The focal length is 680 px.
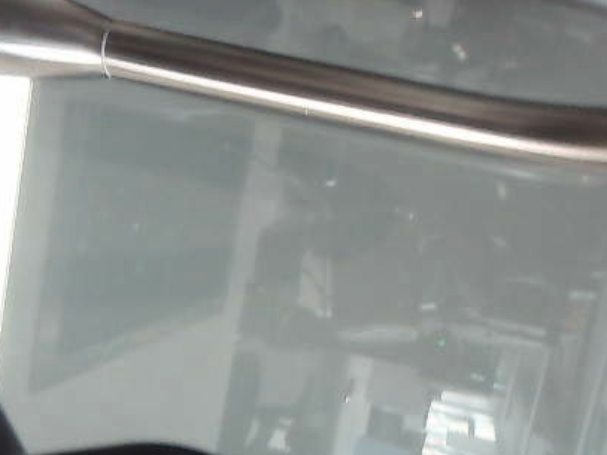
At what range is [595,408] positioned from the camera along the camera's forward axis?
333 mm

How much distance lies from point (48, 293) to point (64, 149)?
83 millimetres

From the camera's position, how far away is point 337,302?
14.37 inches

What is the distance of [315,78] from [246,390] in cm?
18.7

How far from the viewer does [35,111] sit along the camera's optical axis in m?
0.391

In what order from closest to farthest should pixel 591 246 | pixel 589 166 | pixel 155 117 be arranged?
pixel 589 166, pixel 591 246, pixel 155 117

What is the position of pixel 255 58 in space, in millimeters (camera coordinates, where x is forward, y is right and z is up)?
(290, -19, 70)

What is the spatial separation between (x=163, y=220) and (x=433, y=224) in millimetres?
149

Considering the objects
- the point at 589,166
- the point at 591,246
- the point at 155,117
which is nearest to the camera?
the point at 589,166

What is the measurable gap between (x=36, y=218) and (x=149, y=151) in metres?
0.079

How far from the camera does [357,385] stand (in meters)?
0.367

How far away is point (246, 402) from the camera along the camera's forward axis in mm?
384

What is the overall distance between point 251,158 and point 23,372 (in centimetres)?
19.0

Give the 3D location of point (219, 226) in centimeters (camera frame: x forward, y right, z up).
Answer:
(37.7, -4.6, 0.1)

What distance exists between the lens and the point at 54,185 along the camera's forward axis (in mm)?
396

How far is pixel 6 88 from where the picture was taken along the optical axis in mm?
381

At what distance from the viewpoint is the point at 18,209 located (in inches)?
15.88

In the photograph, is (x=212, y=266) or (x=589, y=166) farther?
(x=212, y=266)

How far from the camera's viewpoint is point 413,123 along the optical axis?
0.275 m

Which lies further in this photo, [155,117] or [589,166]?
[155,117]

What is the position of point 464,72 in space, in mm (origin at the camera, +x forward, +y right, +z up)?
(334, 79, 76)

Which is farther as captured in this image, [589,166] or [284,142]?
[284,142]

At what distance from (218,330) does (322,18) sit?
17.6 cm
